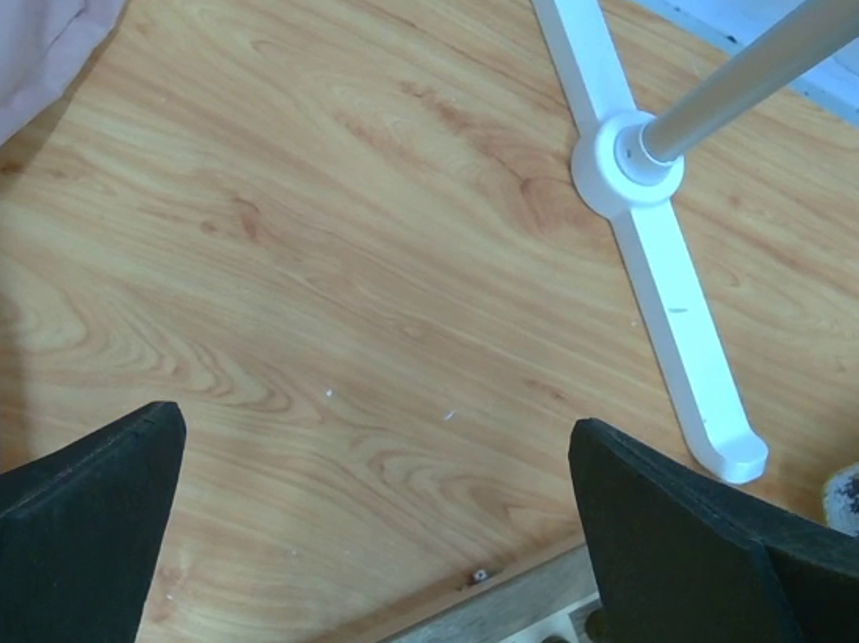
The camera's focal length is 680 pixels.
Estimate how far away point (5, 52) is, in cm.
28.7
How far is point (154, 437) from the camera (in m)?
0.132
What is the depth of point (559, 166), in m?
0.394
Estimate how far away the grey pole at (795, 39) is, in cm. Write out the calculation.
Physical size ~ 2.2 cm
Edges: (782, 19), (812, 65)
Size in pixels = sqrt((812 - 782)**2 + (65 - 19)**2) = 55 px
Depth = focal length * physical size / size in pixels = 680 * 2.2 / 55 = 27.2 cm
